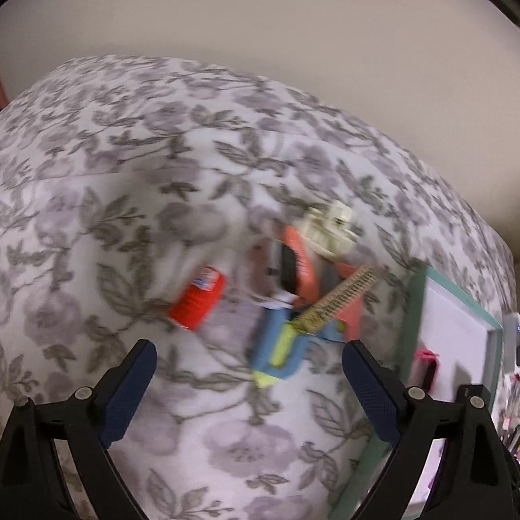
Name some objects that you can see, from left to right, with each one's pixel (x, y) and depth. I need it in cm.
- red bottle: [205, 290], 18.5 cm
- yellow plastic piece: [282, 349], 18.4 cm
- orange plastic object: [308, 291], 19.5 cm
- cream plastic figurine: [328, 233], 20.7 cm
- orange plastic object: [350, 315], 19.7 cm

